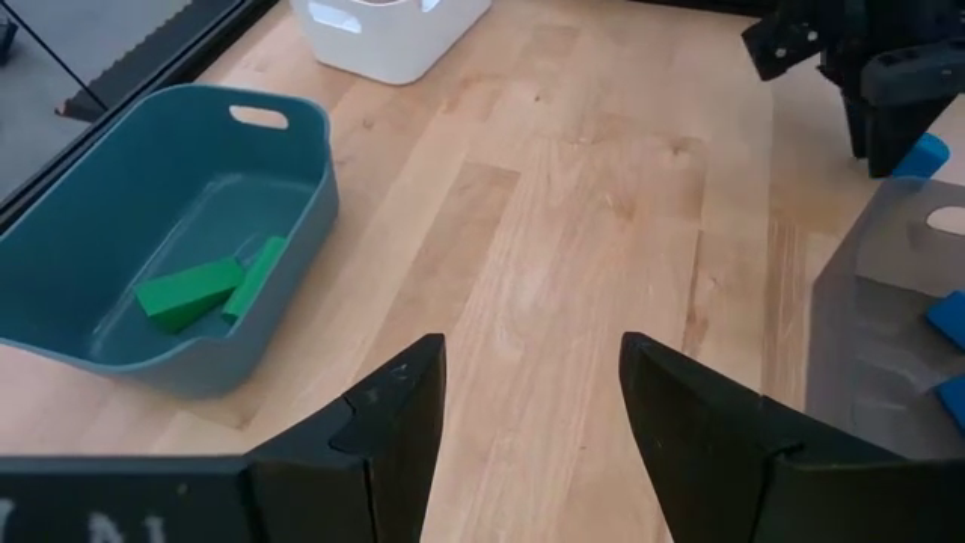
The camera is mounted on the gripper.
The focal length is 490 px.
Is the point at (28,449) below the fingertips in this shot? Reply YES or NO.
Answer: YES.
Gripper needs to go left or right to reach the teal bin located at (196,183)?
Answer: Easy: left.
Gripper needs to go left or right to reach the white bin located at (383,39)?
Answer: Easy: left.
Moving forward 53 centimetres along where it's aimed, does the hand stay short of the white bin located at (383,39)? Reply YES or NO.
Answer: NO
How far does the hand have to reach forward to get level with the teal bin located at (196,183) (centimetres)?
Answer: Close to 28.1 centimetres.
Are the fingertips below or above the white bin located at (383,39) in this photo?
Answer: In the photo, the fingertips are below the white bin located at (383,39).
